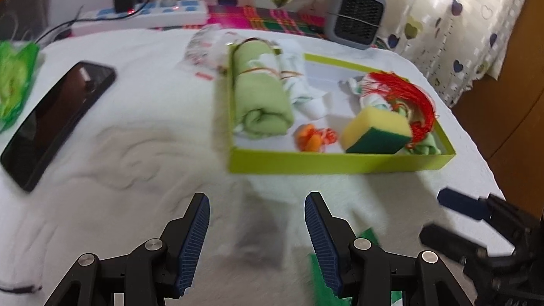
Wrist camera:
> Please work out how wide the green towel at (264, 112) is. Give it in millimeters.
about 42 mm
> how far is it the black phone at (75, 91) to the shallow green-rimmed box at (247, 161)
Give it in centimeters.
about 19.7 cm
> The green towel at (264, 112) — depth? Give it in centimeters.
about 19.5 cm
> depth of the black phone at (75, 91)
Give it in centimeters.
about 19.5 cm
